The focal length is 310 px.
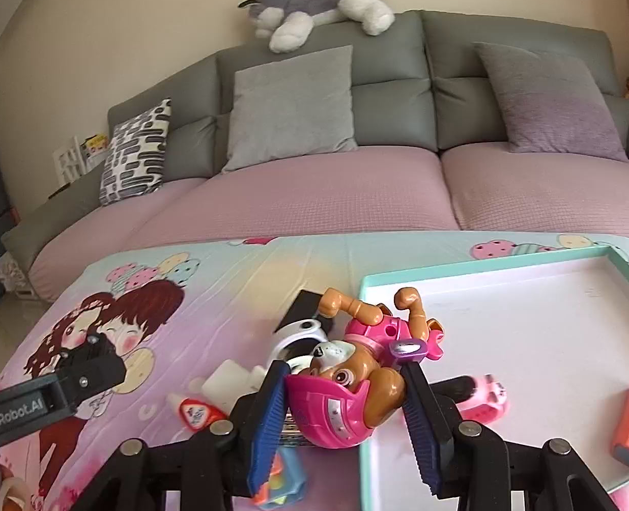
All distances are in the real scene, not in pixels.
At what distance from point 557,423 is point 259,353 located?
257 mm

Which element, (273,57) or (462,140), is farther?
(273,57)

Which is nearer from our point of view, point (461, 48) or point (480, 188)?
point (480, 188)

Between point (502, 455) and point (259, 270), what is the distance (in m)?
0.363

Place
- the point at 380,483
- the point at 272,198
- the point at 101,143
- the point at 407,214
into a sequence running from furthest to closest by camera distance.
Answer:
the point at 101,143 → the point at 272,198 → the point at 407,214 → the point at 380,483

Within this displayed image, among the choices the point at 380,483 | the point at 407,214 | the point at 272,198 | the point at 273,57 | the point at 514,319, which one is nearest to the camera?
the point at 380,483

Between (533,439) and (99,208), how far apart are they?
1563 millimetres

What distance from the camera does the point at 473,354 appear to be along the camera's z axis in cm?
21.7

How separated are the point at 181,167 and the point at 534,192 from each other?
115.5cm

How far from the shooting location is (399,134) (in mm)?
870

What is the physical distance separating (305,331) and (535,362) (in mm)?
184

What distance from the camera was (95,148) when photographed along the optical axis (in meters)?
1.524

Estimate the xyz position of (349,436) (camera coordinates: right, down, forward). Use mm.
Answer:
(11, 63, 96)

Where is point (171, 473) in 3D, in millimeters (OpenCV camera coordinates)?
(-39, 54, 60)

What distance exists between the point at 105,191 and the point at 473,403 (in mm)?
1419

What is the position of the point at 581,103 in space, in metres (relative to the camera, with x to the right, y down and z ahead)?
(0.711, -0.453, 0.549)

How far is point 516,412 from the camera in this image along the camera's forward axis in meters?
0.163

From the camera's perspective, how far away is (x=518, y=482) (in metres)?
0.052

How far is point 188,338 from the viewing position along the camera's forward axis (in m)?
0.315

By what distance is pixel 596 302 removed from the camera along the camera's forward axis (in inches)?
8.34

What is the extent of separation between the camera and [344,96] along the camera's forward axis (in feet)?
2.737

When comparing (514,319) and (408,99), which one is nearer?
(514,319)

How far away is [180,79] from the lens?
1105 mm
